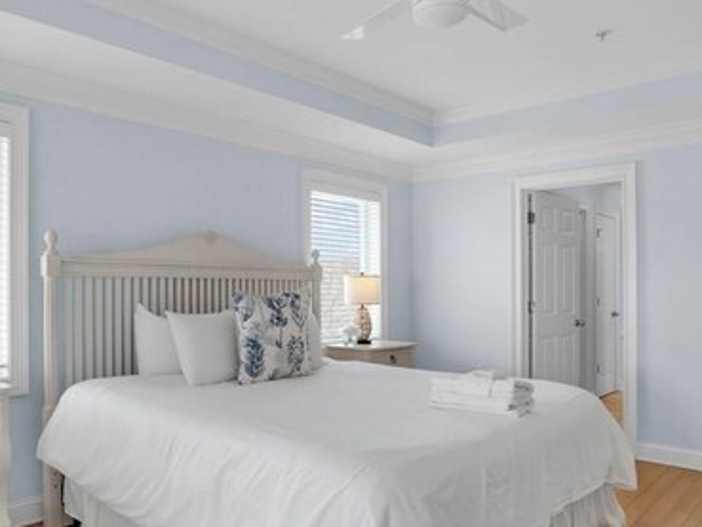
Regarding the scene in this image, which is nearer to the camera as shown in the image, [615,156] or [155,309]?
[155,309]

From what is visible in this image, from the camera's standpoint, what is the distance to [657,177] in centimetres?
445

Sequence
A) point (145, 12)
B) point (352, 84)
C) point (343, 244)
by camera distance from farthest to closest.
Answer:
point (343, 244) → point (352, 84) → point (145, 12)

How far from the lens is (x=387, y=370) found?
3463 millimetres

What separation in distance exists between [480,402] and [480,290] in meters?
2.87

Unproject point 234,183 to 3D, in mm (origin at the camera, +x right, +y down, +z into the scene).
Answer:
(-790, -534, 4107)

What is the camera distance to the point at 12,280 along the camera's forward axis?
2970 millimetres

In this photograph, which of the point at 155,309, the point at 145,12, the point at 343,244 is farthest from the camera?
the point at 343,244

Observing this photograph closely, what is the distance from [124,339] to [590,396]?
242 cm

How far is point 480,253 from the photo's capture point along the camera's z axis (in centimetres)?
528

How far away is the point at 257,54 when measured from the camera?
3.44m

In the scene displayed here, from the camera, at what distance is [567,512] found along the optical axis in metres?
2.63

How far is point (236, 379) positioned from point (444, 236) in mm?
2914

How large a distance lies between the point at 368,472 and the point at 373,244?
3719 millimetres

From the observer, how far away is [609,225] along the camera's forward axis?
22.8 ft

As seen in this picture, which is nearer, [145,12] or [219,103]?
[145,12]

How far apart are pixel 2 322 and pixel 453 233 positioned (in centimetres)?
368

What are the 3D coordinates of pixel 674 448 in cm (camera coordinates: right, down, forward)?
(220, 127, 431)

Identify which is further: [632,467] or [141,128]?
[141,128]

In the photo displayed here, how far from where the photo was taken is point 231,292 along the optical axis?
388cm

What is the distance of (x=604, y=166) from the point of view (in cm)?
466

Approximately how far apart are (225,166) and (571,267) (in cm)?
333

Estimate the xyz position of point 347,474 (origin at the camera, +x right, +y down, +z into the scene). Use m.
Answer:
(-0.01, 0.59, 1.69)
